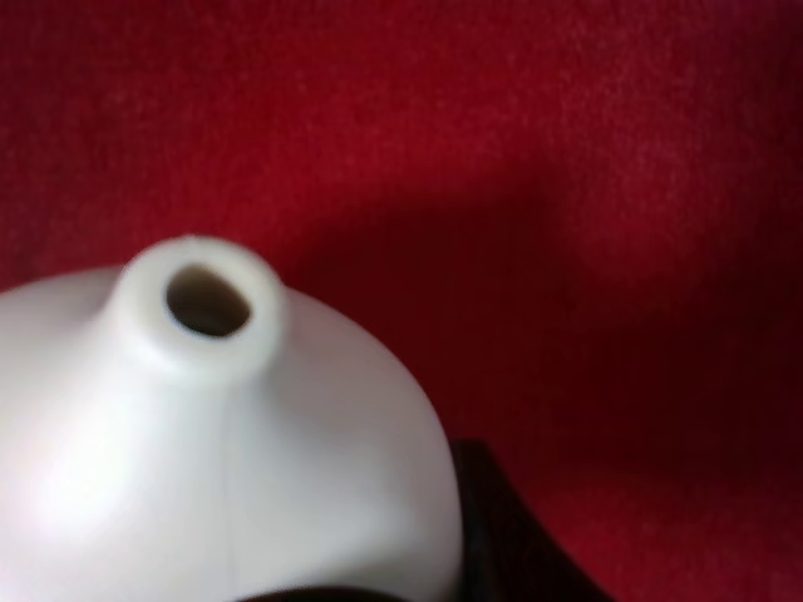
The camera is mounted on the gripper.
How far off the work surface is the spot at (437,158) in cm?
0.0

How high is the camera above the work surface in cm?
16.3

